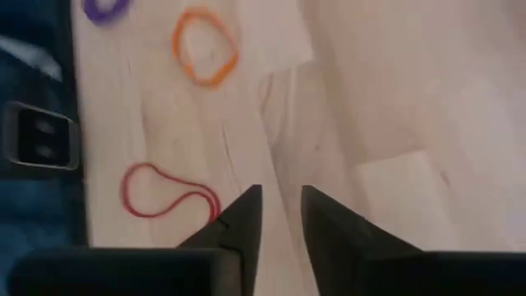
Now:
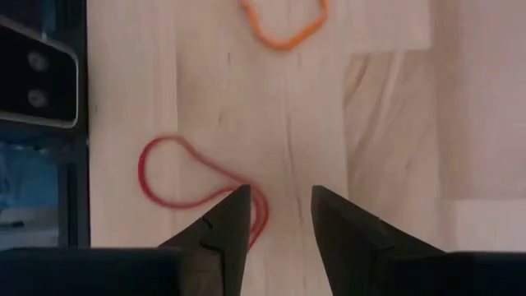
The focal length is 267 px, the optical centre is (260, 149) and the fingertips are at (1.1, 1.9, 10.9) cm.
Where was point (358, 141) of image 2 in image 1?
[277, 136]
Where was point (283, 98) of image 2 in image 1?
[218, 119]
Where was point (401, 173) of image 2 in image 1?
[313, 154]
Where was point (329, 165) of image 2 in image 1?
[258, 159]
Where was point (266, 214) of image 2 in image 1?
[218, 204]
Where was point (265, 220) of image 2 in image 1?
[217, 211]
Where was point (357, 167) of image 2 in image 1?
[279, 156]
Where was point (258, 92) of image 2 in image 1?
[199, 118]
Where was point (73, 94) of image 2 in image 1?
[71, 146]
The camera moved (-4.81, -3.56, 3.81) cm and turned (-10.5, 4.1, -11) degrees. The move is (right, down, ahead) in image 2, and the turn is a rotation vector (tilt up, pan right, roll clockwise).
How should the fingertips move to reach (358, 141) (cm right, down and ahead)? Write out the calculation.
Match in image 1: (277, 136)
Lens distortion: small
Without the rotation = (277, 136) rotated by (10.5, -4.1, 11) degrees = (265, 88)
Parallax in x = 265 - 358 = -93 px
Pixels from centre = 265 - 260 = 5 px
Depth = (focal length × move right - pixels from centre × move ahead) / parallax = (267 × (-4.81) - 5 × 3.81) / (-93) = (-1284.27 - 19.05) / (-93) = -1303.32 / (-93) = 14.0 cm
Right of the camera = (x - centre x) × depth / focal length = (358 - 260) × 14.0 / 267 = 5.1 cm
Down from the camera = (y - centre y) × depth / focal length = (141 - 149) × 14.0 / 267 = -0.4 cm
Offset = (right, down, depth) - fingertips = (5.1, -0.4, 14.0) - (1.1, 1.9, 10.9) = (4.0, -2.3, 3.1) cm
Is that point where the fingertips would close? no
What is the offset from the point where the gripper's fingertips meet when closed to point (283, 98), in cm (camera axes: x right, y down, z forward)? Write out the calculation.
Match in image 1: (218, 119)
Lens distortion: small
Without the rotation = (218, 119) rotated by (10.5, -4.1, 11) degrees = (208, 57)
Parallax in x = 208 - 283 = -75 px
Pixels from centre = 208 - 260 = -52 px
Depth = (focal length × move right - pixels from centre × move ahead) / parallax = (267 × (-4.81) - (-52) × 3.81) / (-75) = (-1284.27 - (-198.12)) / (-75) = -1086.15 / (-75) = 14.5 cm
Right of the camera = (x - centre x) × depth / focal length = (283 - 260) × 14.5 / 267 = 1.2 cm
Down from the camera = (y - centre y) × depth / focal length = (98 - 149) × 14.5 / 267 = -2.8 cm
Offset = (right, down, depth) - fingertips = (1.2, -2.8, 14.5) - (1.1, 1.9, 10.9) = (0.1, -4.7, 3.6) cm
Is that point where the fingertips would close? no
